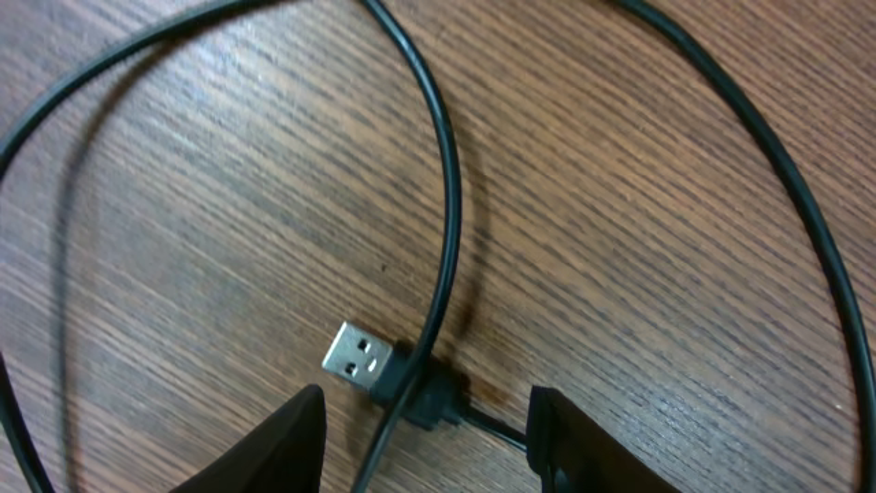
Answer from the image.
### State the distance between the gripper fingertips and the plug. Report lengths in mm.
21 mm

